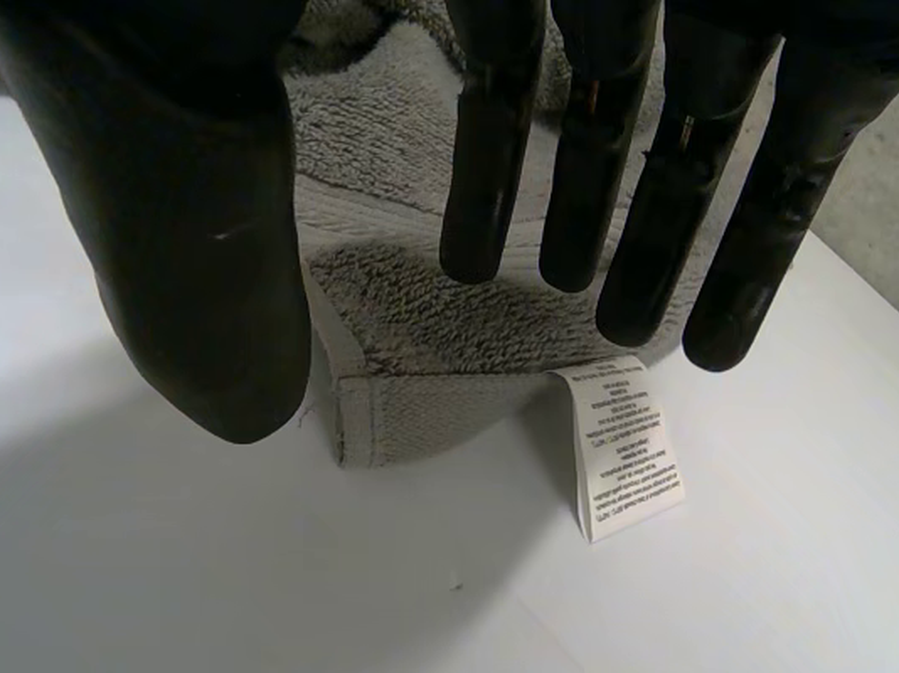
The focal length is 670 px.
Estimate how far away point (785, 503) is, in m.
0.227
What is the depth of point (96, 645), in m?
0.096
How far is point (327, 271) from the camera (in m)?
0.160
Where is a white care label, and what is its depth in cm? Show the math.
Location: (625, 451)
Edges: (595, 362), (635, 522)
Size in the image = sqrt((635 - 595)**2 + (522 - 362)**2) = 165 px
Real size ~ 4.4 cm
Depth = focal length * real size / size in the image = 670 * 4.4 / 165 = 17.9 cm
